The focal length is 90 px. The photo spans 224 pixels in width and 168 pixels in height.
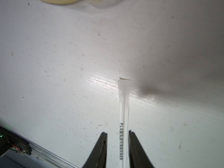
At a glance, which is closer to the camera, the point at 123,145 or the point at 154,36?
the point at 154,36

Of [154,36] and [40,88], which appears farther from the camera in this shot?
[40,88]

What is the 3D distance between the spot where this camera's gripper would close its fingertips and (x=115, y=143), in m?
0.09

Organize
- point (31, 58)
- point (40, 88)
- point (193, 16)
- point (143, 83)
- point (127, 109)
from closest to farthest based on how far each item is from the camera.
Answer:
point (193, 16) → point (143, 83) → point (127, 109) → point (31, 58) → point (40, 88)

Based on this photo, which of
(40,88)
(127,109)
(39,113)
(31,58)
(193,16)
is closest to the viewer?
(193,16)

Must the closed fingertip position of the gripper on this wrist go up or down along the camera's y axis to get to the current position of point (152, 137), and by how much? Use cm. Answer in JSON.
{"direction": "down", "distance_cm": 2.2}

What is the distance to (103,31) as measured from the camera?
3.81 inches

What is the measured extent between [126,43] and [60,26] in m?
0.08

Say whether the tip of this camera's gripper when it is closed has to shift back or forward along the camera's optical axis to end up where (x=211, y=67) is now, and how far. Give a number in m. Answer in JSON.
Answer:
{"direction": "back", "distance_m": 0.018}

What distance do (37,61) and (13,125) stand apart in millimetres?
301

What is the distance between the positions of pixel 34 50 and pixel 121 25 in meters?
0.13

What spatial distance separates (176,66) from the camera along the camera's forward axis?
0.284ft

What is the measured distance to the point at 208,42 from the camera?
72 mm

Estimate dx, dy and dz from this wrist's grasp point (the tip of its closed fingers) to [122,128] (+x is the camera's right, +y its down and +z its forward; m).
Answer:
(0.012, 0.015, 0.053)

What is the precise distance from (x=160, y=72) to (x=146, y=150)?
125 mm

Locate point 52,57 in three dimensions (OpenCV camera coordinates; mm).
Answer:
(-84, -35, 137)

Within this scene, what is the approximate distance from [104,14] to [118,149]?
19.7 centimetres

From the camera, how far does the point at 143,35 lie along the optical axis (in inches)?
3.39

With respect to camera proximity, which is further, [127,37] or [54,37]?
[54,37]

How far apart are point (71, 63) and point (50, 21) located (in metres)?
0.05

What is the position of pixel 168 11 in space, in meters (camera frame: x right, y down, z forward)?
(0.046, -0.055, 0.073)

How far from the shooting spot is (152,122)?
124 millimetres

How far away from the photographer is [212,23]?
6.7 cm

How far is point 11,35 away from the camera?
147 mm

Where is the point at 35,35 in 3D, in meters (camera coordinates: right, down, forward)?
(-0.101, -0.061, 0.130)

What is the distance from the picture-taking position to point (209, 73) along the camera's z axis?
0.08 metres

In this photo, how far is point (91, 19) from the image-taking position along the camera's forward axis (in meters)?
0.10
